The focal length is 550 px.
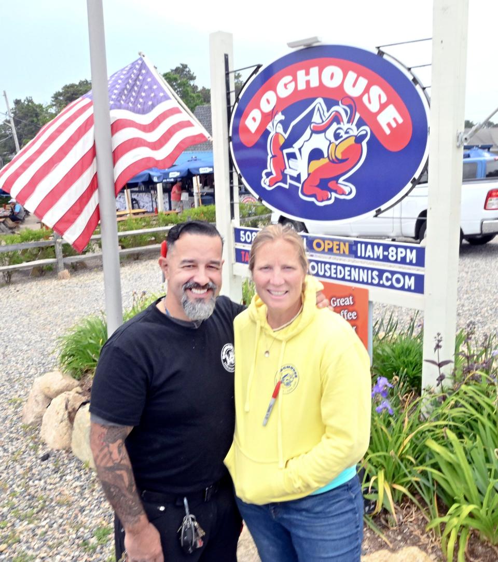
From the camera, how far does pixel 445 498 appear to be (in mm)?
2779

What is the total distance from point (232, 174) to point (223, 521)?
10.3 feet

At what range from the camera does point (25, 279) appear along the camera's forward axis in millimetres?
11383

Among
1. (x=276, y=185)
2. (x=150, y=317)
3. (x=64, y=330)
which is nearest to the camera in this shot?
(x=150, y=317)

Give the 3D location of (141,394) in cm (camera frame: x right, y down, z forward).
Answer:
(-36, 38, 182)

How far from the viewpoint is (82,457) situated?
4.13m

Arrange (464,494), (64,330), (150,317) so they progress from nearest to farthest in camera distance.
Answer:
(150,317) < (464,494) < (64,330)

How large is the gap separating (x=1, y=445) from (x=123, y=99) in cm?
296

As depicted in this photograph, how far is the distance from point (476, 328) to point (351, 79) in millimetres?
3927

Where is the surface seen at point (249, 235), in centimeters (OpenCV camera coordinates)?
(1, -37, 453)

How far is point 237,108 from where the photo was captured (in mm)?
4359

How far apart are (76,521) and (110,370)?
83.8 inches

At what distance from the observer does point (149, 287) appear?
9914mm

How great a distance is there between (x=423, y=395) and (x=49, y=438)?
116 inches

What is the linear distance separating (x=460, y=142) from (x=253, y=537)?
2.38 m

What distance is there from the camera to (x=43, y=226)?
15.1 meters

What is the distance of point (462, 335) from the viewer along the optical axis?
407cm

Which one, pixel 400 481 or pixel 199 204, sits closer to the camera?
pixel 400 481

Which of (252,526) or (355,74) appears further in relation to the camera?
(355,74)

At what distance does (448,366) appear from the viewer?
3436 mm

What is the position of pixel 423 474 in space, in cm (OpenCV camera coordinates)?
(94, 104, 295)

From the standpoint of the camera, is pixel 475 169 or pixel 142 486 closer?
pixel 142 486

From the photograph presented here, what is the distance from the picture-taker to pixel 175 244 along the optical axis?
79.4 inches
